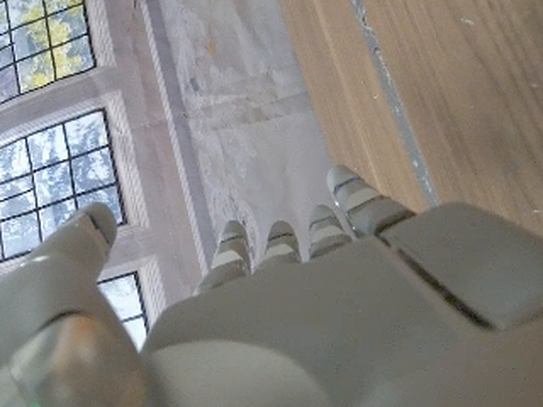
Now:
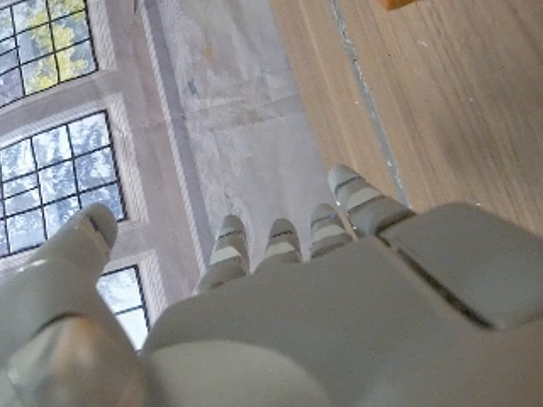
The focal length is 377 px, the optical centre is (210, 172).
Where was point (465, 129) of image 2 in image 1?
[523, 121]
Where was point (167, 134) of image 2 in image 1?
[168, 134]
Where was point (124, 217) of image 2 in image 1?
[123, 222]
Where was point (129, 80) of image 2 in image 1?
[129, 77]
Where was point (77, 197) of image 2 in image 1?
[74, 200]
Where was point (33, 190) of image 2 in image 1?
[28, 193]
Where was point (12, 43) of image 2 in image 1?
[7, 39]
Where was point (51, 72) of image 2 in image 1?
[47, 69]
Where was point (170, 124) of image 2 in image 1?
[172, 123]
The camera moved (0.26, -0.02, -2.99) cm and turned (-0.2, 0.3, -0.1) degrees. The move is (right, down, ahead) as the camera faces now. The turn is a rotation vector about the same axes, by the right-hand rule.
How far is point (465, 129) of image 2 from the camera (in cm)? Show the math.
Match in image 1: (523, 121)
Lens distortion: small
Without the rotation = (523, 121) rotated by (0.2, -0.3, 0.1) degrees = (520, 120)
Parallax in x = 520 - 465 = 55 px
Pixels from centre = 520 - 210 = 310 px
Depth = (focal length × move right - pixels from centre × move ahead) / parallax = (377 × 0.26 - 310 × (-2.99)) / 55 = (98.02 - (-926.9)) / 55 = 1024.92 / 55 = 18.6 cm
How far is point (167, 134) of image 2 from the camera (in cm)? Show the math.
Match in image 1: (168, 134)
Lens distortion: small
Without the rotation = (168, 134) rotated by (0.2, -0.3, 0.1) degrees = (166, 133)
Parallax in x = 166 - 167 = -1 px, too small to triangulate
Depth ≈ 60.0 cm
